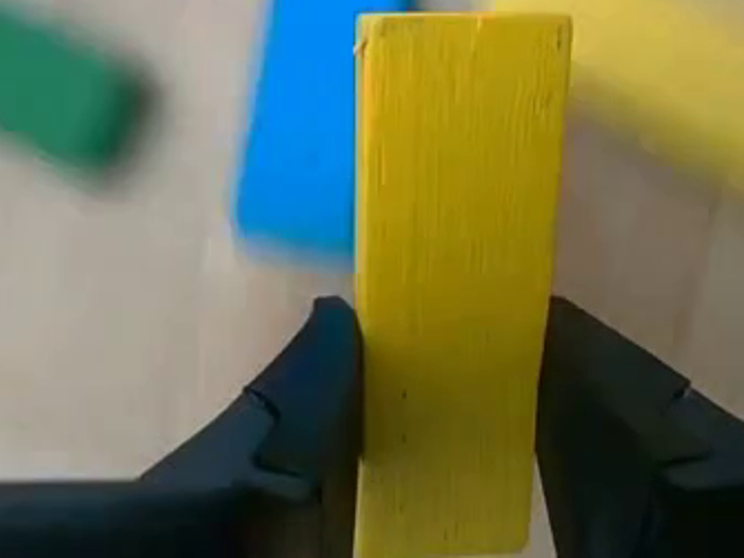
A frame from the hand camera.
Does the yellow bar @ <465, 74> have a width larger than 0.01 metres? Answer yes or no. Yes
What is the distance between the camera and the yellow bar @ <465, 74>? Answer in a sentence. From the lens, the yellow bar @ <465, 74> is about 0.086 metres away.
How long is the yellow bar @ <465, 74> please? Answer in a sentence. Judging from the image, the yellow bar @ <465, 74> is about 0.071 metres long.
